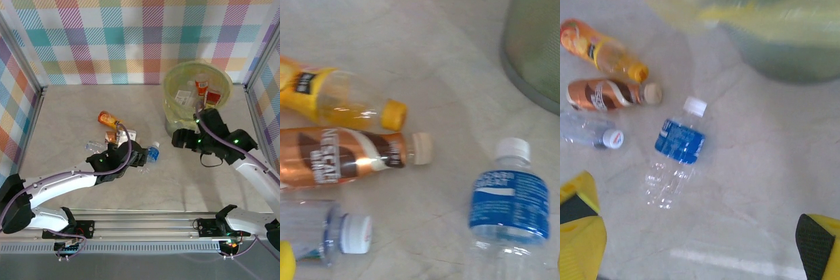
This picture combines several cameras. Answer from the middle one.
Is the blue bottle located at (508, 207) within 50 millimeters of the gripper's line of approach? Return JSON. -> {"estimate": false}
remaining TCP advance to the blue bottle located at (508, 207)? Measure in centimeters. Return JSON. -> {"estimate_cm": 9.2}
